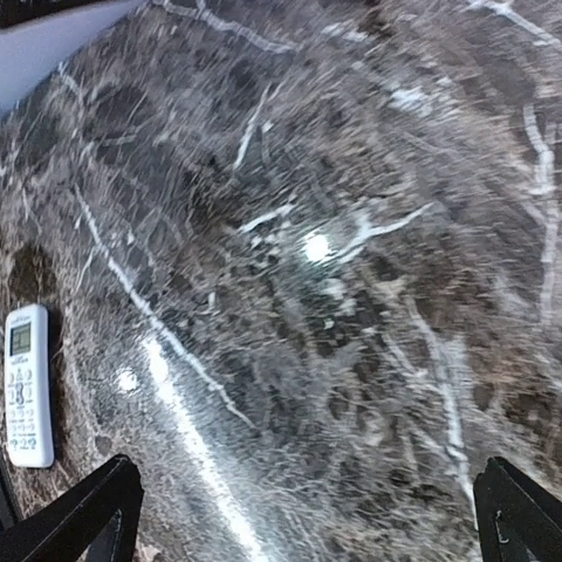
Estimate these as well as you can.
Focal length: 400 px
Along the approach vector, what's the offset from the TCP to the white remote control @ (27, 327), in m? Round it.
About 0.17m along the axis.
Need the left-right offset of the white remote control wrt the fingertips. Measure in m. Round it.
Probably 0.23m to the left.
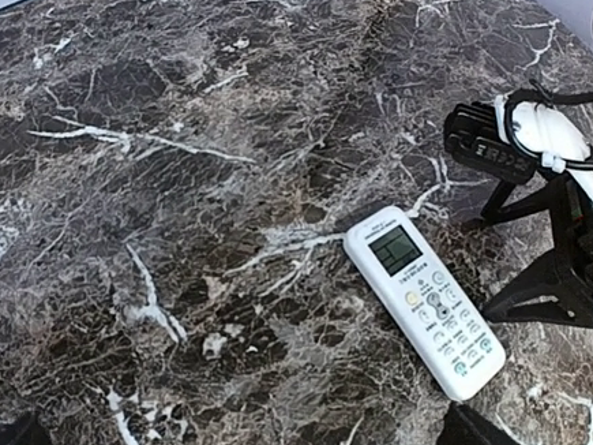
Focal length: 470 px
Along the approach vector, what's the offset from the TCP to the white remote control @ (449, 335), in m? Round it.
About 0.14m along the axis.
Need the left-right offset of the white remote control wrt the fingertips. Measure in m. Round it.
Probably 0.13m to the right.
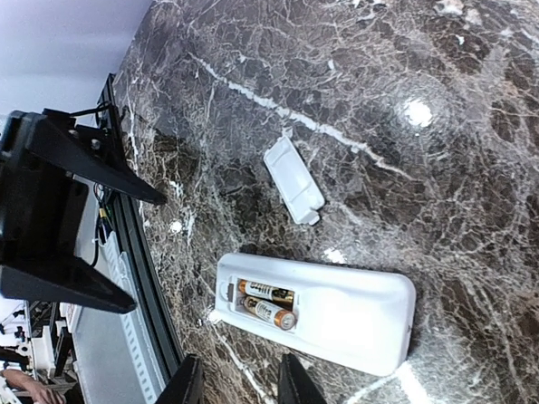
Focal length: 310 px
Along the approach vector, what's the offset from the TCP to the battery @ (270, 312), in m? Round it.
About 0.06m along the axis.
